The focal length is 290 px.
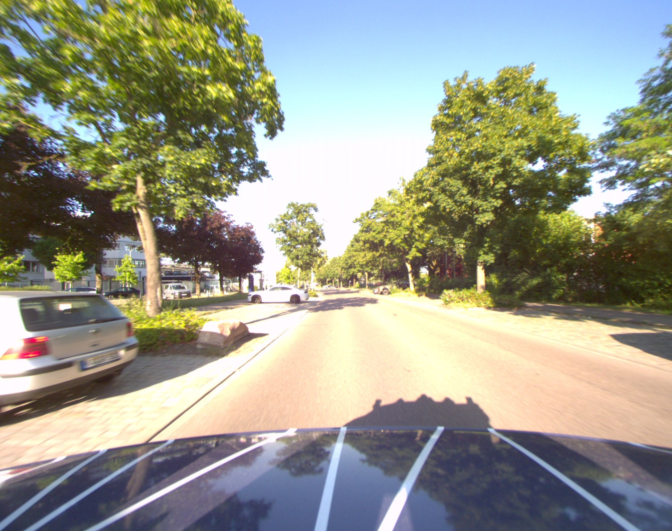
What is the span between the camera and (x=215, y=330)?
6.75 m

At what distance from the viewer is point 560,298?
18049 mm

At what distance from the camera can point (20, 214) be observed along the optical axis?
12913 mm

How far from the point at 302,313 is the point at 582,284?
17.9m

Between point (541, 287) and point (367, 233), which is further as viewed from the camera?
point (367, 233)

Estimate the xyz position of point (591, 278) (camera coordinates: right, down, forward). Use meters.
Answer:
(16.28, 0.84, 17.78)

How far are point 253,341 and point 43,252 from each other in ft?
175

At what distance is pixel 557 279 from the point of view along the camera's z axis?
19.0 m

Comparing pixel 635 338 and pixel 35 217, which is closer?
pixel 635 338

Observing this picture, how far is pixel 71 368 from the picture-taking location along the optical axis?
343 centimetres

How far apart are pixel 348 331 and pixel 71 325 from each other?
7232 millimetres

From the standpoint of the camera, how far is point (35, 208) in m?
13.5

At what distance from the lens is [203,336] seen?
21.7 ft

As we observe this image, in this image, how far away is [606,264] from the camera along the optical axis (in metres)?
15.1

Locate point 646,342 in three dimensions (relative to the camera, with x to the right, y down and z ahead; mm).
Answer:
(8098, 2010, 7136)

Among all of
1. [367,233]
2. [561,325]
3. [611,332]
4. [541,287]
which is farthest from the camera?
[367,233]

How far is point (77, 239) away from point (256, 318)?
1420 centimetres

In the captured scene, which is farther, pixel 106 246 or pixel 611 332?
pixel 106 246

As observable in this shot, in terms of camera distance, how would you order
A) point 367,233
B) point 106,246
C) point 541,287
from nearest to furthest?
1. point 541,287
2. point 106,246
3. point 367,233

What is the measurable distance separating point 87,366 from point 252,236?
4270 cm

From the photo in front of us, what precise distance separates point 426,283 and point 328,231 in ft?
57.1

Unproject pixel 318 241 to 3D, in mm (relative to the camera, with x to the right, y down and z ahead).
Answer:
(-2134, -2810, 35330)

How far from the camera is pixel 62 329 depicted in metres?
3.68
